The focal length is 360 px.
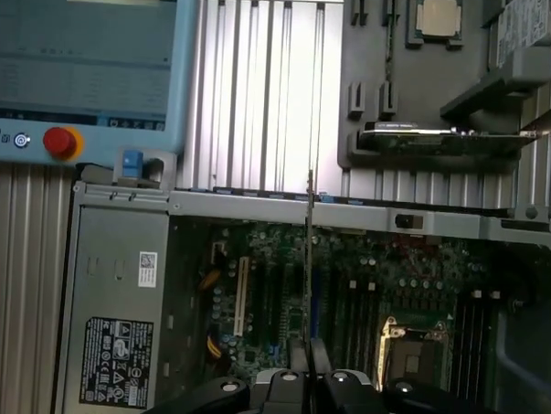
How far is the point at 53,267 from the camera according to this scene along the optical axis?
425 millimetres

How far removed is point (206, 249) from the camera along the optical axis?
38.7cm

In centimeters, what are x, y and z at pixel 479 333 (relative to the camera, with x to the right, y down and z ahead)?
(22.9, 14.1, 39.5)

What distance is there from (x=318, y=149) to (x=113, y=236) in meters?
0.25

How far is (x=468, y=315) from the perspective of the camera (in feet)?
1.30

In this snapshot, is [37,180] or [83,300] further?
[37,180]

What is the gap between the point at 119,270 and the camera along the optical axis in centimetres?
26.2

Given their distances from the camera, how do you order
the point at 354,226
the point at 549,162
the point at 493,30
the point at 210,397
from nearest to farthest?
the point at 210,397
the point at 354,226
the point at 549,162
the point at 493,30

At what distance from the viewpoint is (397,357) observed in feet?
1.30

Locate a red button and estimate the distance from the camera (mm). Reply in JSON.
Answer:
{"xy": [59, 142], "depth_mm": 375}

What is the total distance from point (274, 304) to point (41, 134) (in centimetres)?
32.0

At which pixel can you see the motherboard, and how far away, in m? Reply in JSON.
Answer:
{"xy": [352, 291], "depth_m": 0.400}

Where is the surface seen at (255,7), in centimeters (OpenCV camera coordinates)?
(-2.4, -24.2, 43.8)

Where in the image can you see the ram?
(311, 255)

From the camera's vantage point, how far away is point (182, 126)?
400mm

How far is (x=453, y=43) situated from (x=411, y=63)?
0.05 m

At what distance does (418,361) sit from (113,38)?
1.640 feet

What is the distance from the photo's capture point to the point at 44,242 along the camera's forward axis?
1.400 ft

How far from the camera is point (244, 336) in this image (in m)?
0.41

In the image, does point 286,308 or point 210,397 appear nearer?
point 210,397
